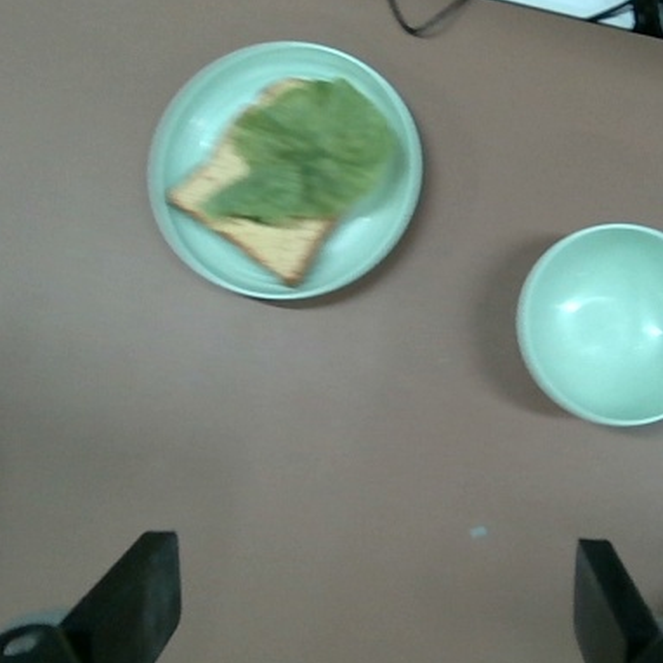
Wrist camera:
Judging by the image, how wide do you think the blue plate at pixel [212, 99] is? Measure in mm. Answer in JSON.
=> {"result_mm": 201}
